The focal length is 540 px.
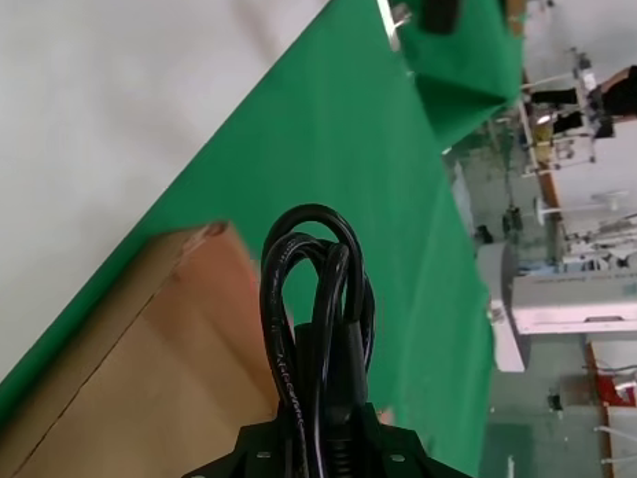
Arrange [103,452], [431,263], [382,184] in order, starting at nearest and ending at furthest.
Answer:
1. [103,452]
2. [382,184]
3. [431,263]

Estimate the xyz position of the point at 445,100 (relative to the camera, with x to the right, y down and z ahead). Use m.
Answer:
(0.309, -0.338, 1.316)

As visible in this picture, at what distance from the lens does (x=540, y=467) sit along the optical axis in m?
4.079

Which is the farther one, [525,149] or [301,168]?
[525,149]

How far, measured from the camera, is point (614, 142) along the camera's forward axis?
16.219 ft

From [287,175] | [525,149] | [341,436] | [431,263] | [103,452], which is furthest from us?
[525,149]

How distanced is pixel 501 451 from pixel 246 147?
354.2 cm

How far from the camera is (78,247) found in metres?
0.238

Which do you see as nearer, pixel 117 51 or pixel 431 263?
pixel 117 51

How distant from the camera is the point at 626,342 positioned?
5465mm

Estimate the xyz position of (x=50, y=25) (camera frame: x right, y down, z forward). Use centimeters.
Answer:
(-12.3, -9.8, 23.6)

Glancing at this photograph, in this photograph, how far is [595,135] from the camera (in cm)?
473.7

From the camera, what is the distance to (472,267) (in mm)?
819

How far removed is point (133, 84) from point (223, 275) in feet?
0.364

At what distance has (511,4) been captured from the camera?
3.983 ft

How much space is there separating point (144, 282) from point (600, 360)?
250.66 inches

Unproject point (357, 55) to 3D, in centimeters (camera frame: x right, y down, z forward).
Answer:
(4.0, -18.8, 54.6)

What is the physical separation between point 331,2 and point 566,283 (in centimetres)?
274.9

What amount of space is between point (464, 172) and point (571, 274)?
1098 millimetres

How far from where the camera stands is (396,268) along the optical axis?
565 millimetres

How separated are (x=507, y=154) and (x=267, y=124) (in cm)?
484.0

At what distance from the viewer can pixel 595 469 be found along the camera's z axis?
5.842 m
